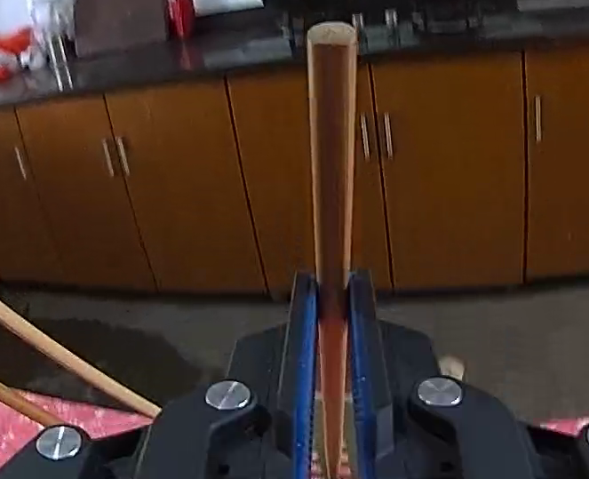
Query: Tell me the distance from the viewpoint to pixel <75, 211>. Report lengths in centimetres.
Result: ~166.9 cm.
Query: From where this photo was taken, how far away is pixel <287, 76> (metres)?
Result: ~1.305 m.
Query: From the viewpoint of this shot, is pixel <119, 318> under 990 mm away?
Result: No.
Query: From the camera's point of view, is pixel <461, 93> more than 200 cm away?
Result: No.
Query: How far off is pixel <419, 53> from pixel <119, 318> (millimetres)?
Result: ~1230 mm.
